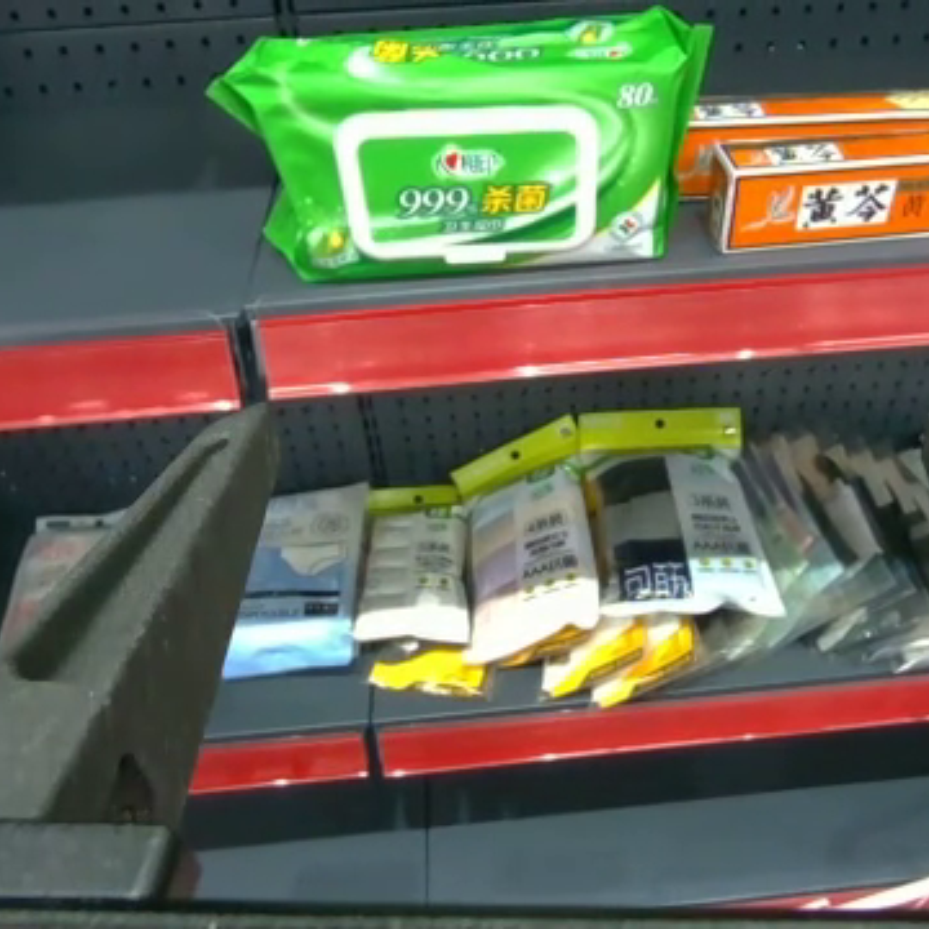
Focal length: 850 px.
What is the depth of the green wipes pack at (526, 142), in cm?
37.8
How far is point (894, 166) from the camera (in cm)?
40.7
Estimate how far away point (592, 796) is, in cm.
104.3
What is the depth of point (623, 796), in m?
1.039
